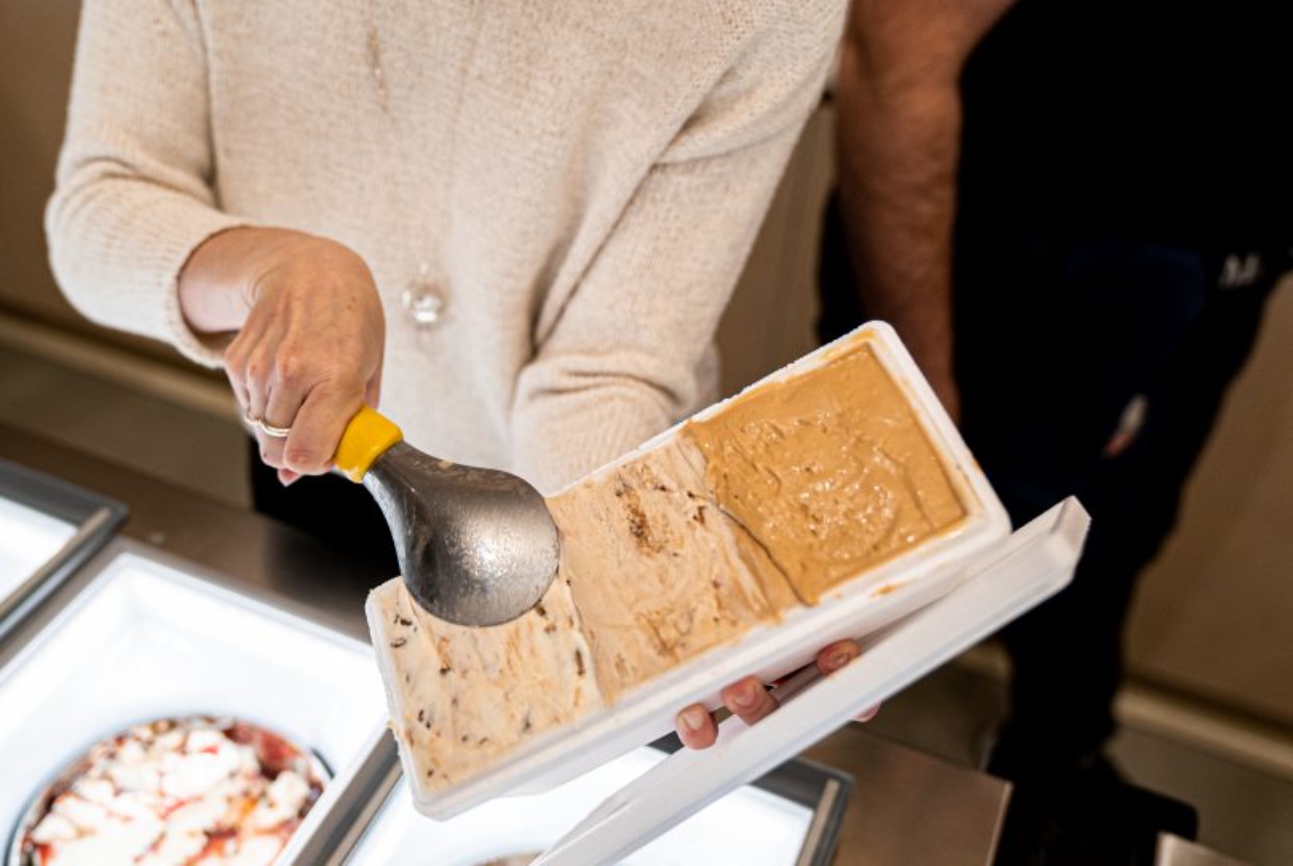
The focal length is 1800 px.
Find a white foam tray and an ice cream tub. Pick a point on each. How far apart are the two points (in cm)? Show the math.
White foam tray: pixel (757, 643), depth ≈ 67.8 cm
Ice cream tub: pixel (698, 573), depth ≈ 69.9 cm
Difference in the image plane ≈ 3.3 cm
Depth difference = 69.9 - 67.8 = 2.1 cm
Straight-line distance = sqrt(difference in the image plane^2 + depth difference^2) = sqrt(3.3^2 + 2.1^2) = 3.9 cm
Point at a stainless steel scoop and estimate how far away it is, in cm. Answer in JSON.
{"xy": [454, 525], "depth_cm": 71.9}
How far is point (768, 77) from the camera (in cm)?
89.2
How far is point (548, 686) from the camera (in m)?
0.70
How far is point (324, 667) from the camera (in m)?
0.94
